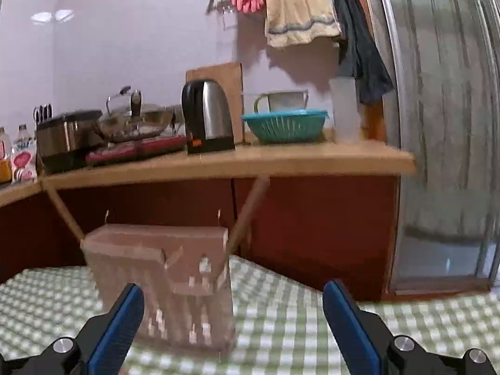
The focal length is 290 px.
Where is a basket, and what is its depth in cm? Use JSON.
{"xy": [296, 125], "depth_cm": 84.2}
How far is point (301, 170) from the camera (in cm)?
58.1
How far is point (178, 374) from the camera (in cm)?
29.2
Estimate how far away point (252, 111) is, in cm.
94.7
